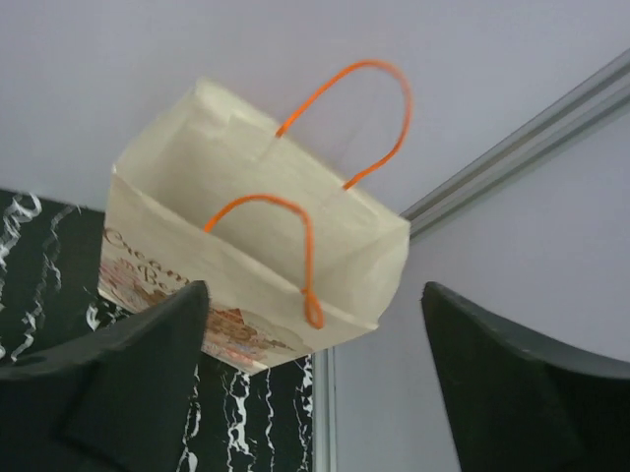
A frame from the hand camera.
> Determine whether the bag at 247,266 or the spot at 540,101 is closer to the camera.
the bag at 247,266
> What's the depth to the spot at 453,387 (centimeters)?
around 11.7 cm
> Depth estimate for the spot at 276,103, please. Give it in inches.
around 13.4 in
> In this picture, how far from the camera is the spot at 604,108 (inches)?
around 12.3 in
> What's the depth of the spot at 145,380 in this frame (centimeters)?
around 9.5 cm
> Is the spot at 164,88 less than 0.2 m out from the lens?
no
